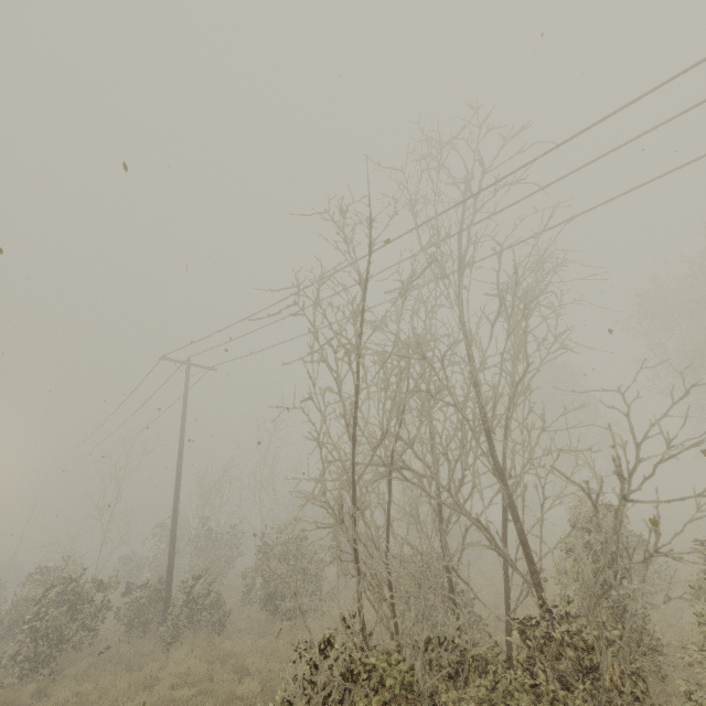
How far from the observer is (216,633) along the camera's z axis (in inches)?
508

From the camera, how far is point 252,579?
18125 millimetres

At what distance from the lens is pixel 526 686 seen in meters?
5.15

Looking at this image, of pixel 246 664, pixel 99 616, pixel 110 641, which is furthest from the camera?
pixel 110 641

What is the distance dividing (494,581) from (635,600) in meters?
15.5

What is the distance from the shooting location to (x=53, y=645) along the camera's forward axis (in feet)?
38.5

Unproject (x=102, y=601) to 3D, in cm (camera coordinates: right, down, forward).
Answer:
(-992, 983, 1395)

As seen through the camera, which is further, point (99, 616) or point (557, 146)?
point (99, 616)

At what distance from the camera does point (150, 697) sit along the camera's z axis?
30.8 ft

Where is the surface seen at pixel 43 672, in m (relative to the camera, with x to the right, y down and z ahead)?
(-9.89, 10.21, 11.28)

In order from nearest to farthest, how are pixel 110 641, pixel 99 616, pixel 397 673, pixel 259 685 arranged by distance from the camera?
1. pixel 397 673
2. pixel 259 685
3. pixel 99 616
4. pixel 110 641

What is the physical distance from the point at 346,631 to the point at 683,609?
12618 millimetres

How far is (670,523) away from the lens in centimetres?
2486

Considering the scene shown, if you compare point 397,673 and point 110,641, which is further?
point 110,641

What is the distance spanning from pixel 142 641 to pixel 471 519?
1547 centimetres

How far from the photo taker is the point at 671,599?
19.9ft

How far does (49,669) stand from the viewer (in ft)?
37.1

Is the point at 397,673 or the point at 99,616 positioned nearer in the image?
the point at 397,673

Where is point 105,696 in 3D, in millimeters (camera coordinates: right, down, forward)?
(-6742, 9354, 9609)

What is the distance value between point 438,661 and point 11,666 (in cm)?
1537

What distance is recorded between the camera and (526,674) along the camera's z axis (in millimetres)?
5328

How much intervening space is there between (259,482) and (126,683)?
760 inches

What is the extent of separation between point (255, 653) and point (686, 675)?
11.2m
